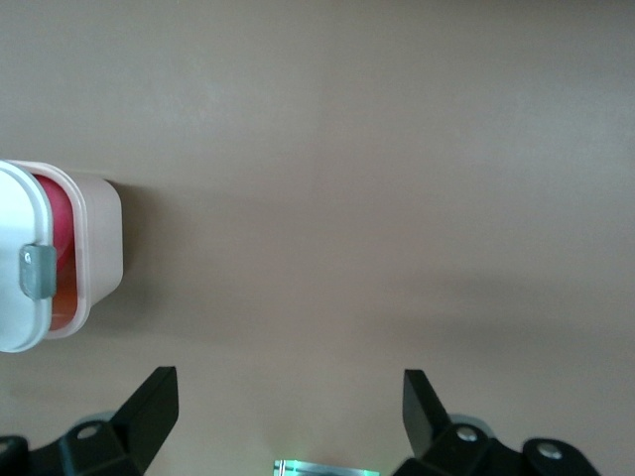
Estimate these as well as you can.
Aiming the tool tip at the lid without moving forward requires three hundred twenty-five millimetres left and thirteen millimetres up.
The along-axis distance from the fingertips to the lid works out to two hundred eighty-two millimetres.
